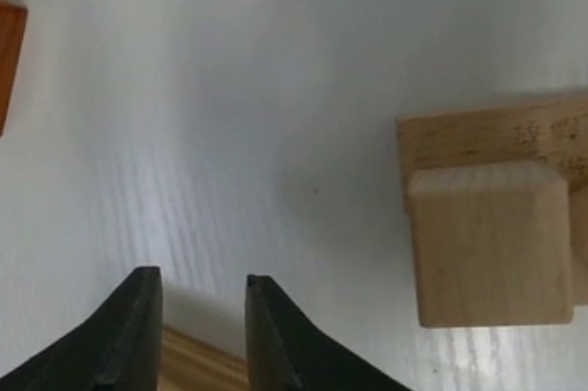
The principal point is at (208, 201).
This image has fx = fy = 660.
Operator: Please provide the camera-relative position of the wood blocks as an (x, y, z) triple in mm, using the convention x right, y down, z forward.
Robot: (56, 8, 132)
